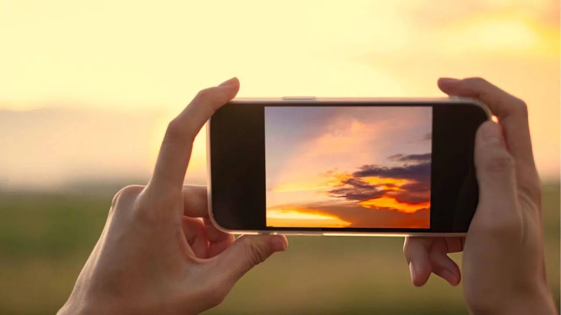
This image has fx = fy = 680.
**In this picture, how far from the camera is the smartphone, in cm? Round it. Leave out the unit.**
35

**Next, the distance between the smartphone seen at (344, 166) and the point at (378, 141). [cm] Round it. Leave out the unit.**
2

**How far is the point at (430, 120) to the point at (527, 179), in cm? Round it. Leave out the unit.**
6

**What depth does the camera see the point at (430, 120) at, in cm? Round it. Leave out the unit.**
35

